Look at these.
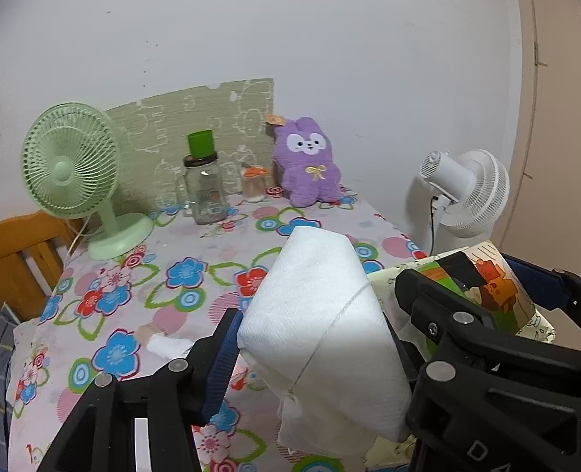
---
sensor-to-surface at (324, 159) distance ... 0.575 metres
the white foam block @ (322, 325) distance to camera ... 0.086 metres
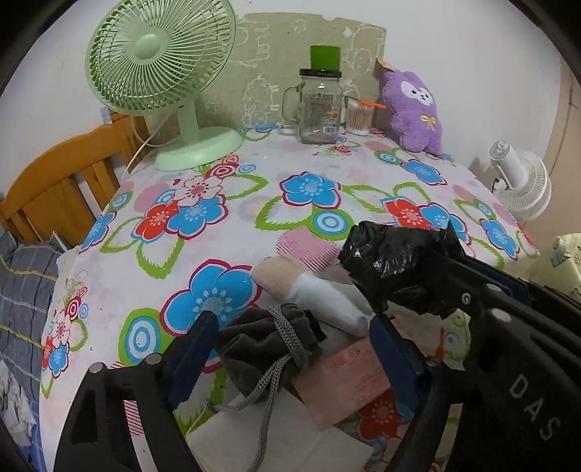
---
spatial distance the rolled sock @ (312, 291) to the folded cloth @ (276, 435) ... 0.099 metres
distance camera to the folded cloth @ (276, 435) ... 0.096 metres
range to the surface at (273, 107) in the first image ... 0.597 metres
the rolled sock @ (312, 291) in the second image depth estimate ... 0.150 metres
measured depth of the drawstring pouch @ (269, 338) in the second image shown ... 0.109 metres
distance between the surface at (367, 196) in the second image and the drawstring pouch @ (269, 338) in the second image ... 0.213 metres
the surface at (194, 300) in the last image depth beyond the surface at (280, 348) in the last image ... 0.058 metres
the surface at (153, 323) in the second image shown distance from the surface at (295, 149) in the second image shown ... 0.326 metres
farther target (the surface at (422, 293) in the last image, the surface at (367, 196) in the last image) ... the surface at (367, 196) in the last image
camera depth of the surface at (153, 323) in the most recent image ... 0.147 metres
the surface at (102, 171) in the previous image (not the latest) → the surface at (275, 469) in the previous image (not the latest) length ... 0.482 metres
